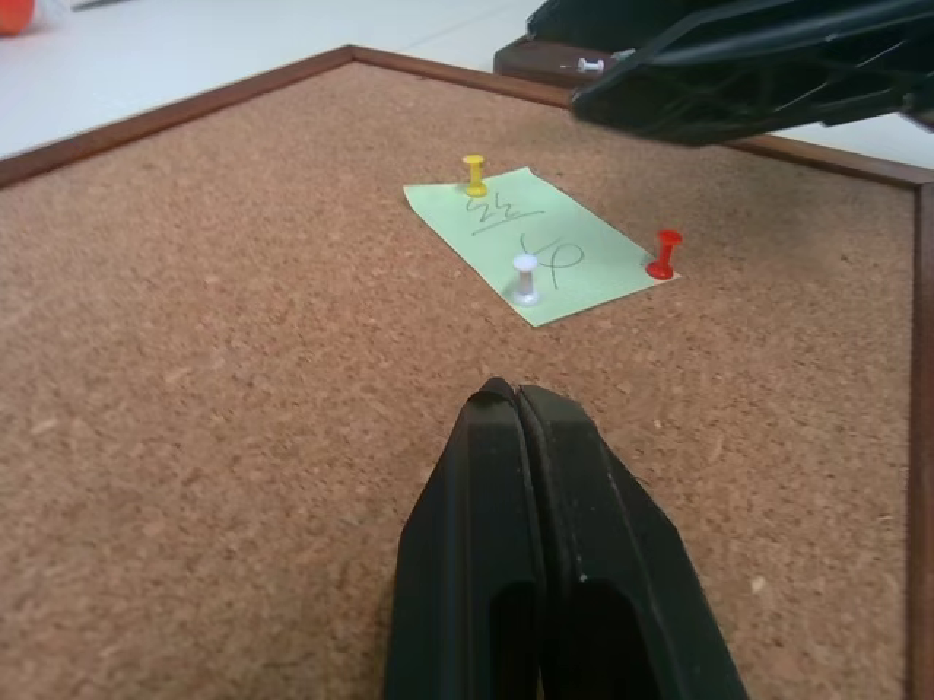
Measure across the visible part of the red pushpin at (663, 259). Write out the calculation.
Physical size: about 1.3 cm
Endpoints: (657, 278), (673, 231)
Size in the image = sqrt((673 - 657)^2 + (278 - 231)^2) = 50 px
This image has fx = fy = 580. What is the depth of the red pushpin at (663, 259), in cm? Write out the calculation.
Depth = focal length * physical size / size in the image = 580 * 1.3 / 50 = 15.1 cm
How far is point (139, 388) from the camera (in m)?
0.120
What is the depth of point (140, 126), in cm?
22.8
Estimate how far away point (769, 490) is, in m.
0.107
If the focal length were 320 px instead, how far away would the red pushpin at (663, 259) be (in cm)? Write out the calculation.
Depth = focal length * physical size / size in the image = 320 * 1.3 / 50 = 8.3 cm
